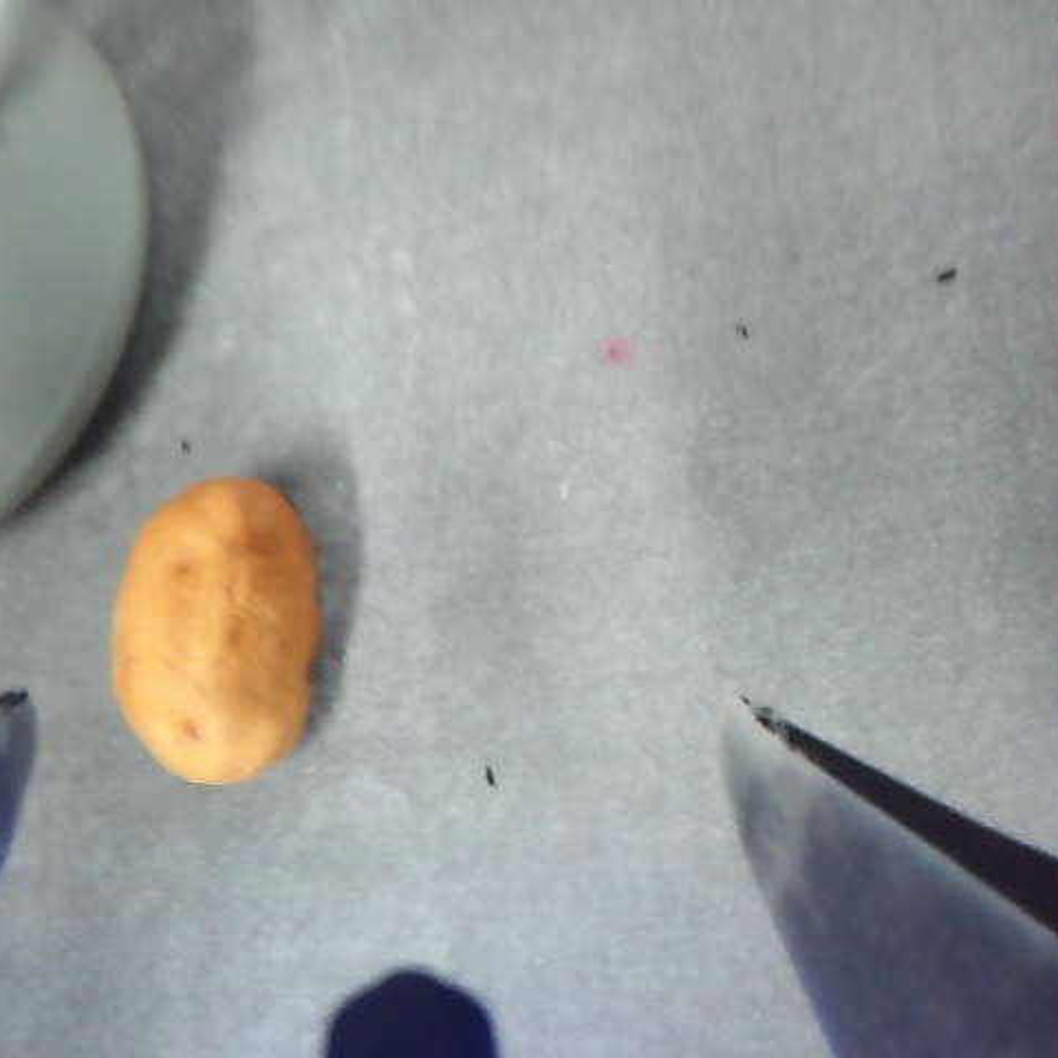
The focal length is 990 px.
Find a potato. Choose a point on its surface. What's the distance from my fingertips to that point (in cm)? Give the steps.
Where the fingertips would meet: at (398, 717), depth ≈ 13.4 cm
Potato: at (217, 627), depth ≈ 28.9 cm
Forward = object depth - fingertip depth = 28.9 - 13.4 = 15.5 cm
Right of the fingertips ≈ -5.3 cm
Down from the fingertips ≈ 0.4 cm
Distance = √(forward² + right² + down²) = √(15.5² + (-5.3)² + 0.4²) = 16.4 cm
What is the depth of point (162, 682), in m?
0.29
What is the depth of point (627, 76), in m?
0.32
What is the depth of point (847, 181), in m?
0.29
